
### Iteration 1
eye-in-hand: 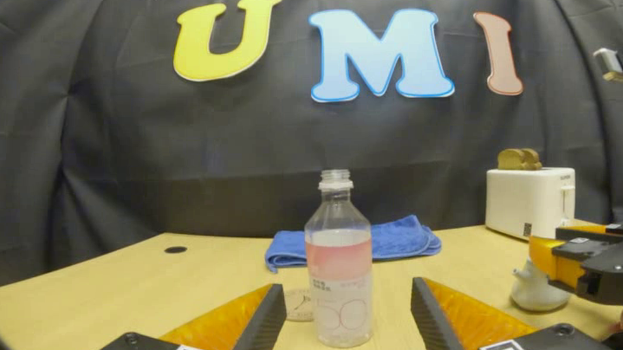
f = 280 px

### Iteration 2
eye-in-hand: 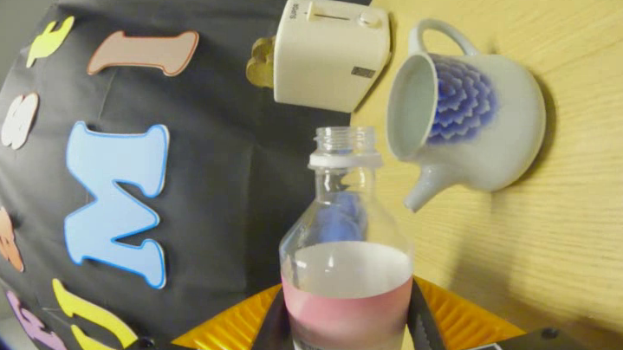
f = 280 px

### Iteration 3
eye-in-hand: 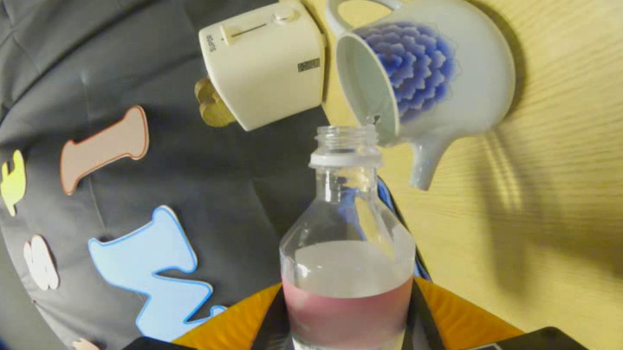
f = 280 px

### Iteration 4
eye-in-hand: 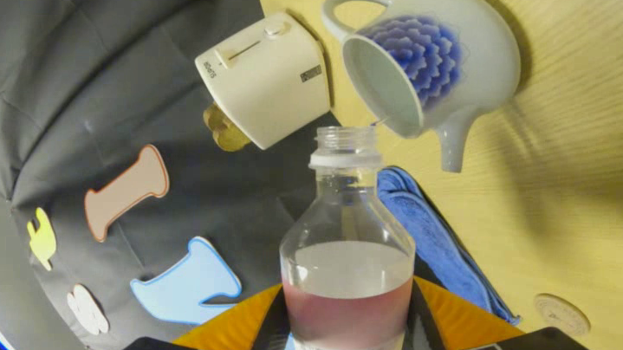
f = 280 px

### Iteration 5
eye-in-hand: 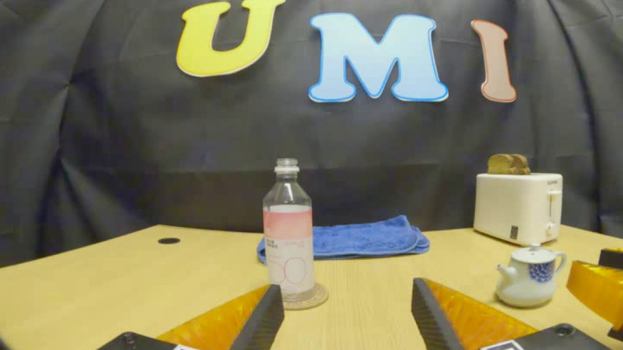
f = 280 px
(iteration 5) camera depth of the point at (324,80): 27 in
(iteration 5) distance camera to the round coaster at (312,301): 14 in
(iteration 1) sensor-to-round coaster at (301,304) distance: 14 in
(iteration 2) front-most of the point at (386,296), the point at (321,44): The point at (386,296)
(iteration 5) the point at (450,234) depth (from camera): 26 in
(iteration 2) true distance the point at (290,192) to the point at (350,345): 18 in
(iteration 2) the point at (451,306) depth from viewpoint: 4 in
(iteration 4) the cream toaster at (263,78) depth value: 13 in
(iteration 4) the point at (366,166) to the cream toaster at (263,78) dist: 10 in
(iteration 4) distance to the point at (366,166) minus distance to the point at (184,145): -19 in
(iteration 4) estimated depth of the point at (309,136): 22 in
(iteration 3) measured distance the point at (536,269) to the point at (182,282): 24 in
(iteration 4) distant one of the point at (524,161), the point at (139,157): The point at (139,157)
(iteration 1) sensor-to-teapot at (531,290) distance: 9 in
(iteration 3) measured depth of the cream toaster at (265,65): 13 in
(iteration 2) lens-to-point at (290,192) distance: 22 in
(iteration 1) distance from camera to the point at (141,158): 30 in
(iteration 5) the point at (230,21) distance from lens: 29 in
